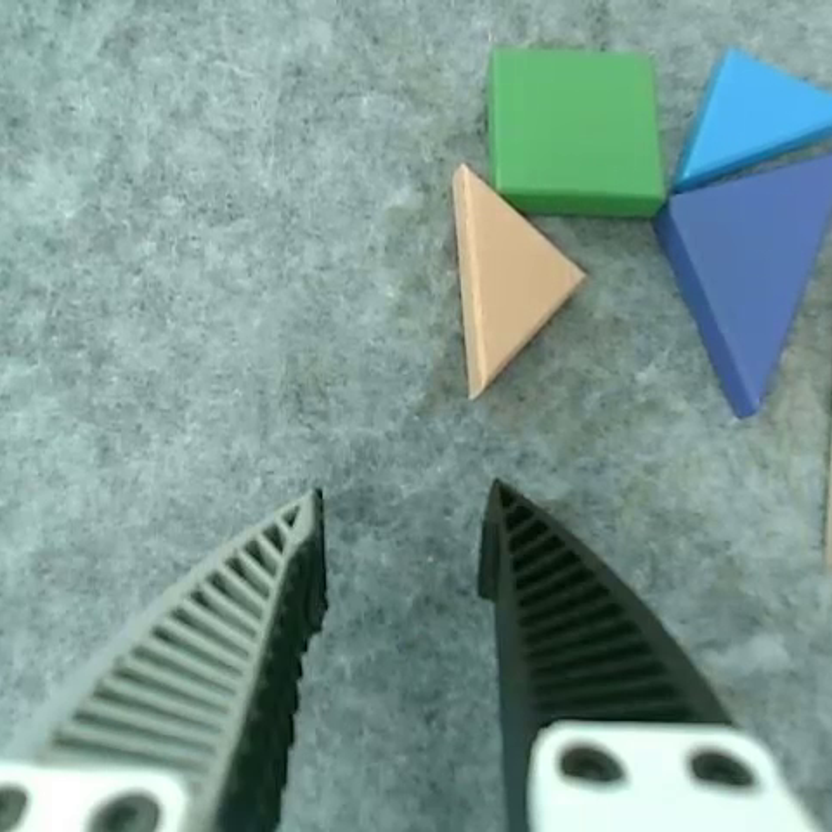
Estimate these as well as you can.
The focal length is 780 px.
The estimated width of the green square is 3.5 cm.
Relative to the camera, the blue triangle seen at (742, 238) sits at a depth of 16.2 cm.
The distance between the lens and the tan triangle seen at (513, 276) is 15.3 cm.
